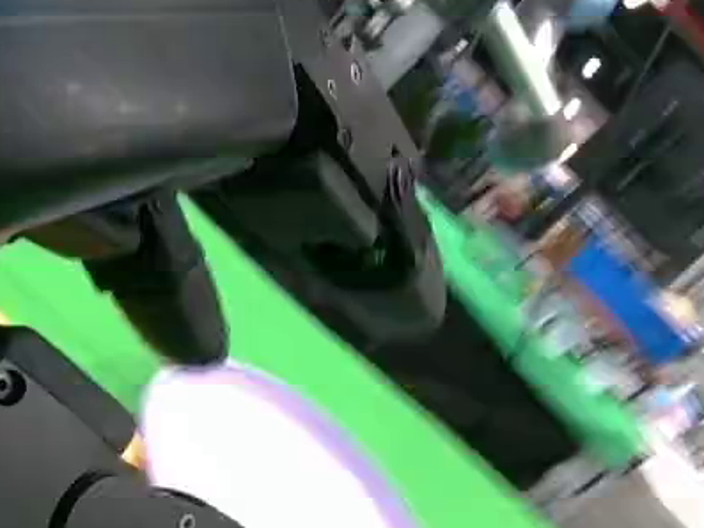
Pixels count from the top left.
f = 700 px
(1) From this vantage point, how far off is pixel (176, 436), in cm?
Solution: From where the picture was taken, pixel (176, 436) is about 33.6 cm away.
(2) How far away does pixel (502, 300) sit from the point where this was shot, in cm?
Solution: The camera is separated from pixel (502, 300) by 118.0 cm.
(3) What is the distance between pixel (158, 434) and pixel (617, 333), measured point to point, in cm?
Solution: The segment joining pixel (158, 434) and pixel (617, 333) has a length of 96.3 cm.
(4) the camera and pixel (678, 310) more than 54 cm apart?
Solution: yep
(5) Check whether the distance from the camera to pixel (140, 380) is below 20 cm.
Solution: nope
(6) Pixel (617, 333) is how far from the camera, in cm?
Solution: Pixel (617, 333) is at a depth of 113.6 cm.
